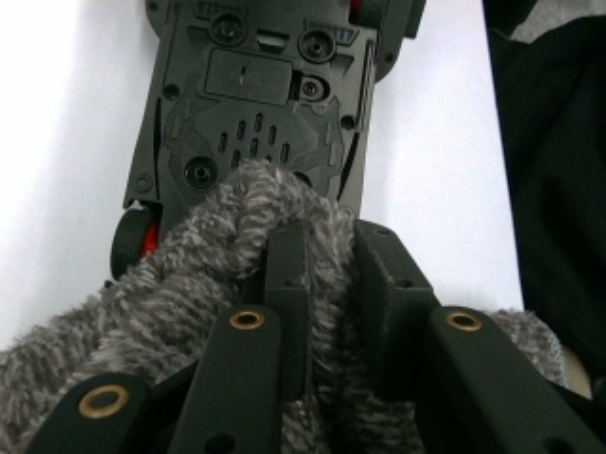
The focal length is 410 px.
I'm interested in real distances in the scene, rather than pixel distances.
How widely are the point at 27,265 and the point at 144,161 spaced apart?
0.184ft

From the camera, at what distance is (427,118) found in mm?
171

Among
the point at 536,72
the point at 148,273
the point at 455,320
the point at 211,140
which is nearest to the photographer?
the point at 455,320

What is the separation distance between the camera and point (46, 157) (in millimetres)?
141

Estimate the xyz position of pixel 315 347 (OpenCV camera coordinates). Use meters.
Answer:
(0.002, 0.025, 0.085)

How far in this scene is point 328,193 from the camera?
112mm

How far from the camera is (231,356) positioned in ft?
0.197

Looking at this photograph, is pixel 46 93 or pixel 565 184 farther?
pixel 565 184

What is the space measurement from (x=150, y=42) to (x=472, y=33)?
5.51 inches

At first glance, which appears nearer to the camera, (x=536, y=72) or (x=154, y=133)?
(x=154, y=133)

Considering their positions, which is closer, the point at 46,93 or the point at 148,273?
the point at 148,273

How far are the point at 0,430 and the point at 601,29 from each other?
1.432 ft

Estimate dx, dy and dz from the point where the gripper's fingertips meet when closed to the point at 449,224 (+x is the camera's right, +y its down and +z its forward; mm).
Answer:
(50, -9, 46)

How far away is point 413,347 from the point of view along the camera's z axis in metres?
0.075

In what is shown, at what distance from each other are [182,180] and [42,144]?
70mm

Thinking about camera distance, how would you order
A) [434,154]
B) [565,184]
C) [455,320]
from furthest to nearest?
[565,184] > [434,154] > [455,320]

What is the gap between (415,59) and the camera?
7.00 inches

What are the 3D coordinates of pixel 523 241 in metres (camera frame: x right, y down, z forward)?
(0.132, 0.009, 0.248)

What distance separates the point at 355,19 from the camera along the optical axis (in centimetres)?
14.6

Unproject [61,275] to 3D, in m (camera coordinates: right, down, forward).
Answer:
(-0.079, 0.016, 0.132)

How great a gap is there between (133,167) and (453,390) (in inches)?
3.95

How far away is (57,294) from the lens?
131mm

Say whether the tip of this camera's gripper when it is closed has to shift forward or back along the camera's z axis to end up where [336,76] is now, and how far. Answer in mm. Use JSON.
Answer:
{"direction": "forward", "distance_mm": 23}

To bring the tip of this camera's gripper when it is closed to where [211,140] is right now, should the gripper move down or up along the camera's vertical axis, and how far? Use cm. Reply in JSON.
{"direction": "up", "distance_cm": 3.2}

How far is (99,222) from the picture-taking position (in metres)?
0.139

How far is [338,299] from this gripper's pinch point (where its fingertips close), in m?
0.026
